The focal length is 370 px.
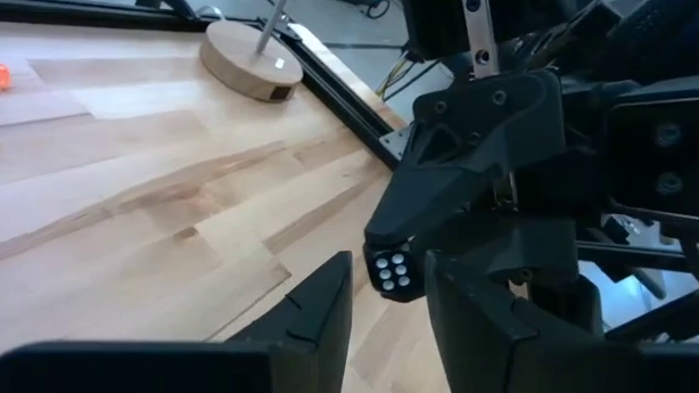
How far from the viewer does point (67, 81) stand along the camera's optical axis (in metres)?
0.348

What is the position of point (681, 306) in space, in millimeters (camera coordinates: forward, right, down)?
(430, 401, 134)

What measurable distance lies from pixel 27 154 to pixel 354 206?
1.017 feet

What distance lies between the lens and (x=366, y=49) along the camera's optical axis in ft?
12.014

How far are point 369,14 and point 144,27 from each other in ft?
15.153

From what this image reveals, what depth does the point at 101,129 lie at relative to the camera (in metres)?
0.335

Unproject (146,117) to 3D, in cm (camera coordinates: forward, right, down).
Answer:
(37.1, -20.3, -7.8)

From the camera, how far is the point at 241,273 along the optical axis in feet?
1.026

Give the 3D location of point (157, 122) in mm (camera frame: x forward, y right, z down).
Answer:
(376, -194, -75)

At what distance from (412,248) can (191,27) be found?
0.535 metres

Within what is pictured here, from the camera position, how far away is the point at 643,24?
0.558ft

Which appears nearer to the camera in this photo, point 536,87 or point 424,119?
point 536,87

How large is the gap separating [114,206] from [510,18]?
300mm

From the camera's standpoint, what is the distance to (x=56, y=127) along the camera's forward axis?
312mm

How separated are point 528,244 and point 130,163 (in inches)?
12.83

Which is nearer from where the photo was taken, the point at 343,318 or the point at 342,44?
the point at 343,318

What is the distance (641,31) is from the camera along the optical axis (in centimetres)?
17.0

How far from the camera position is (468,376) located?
7.6 centimetres

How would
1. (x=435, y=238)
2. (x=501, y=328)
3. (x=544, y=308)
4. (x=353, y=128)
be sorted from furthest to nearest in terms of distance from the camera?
(x=353, y=128)
(x=544, y=308)
(x=435, y=238)
(x=501, y=328)

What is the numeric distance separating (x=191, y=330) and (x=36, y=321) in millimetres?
87

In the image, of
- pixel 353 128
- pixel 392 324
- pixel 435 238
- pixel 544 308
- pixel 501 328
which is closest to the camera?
pixel 501 328

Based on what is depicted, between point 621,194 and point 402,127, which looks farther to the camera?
point 402,127

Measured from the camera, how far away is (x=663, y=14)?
0.537 feet
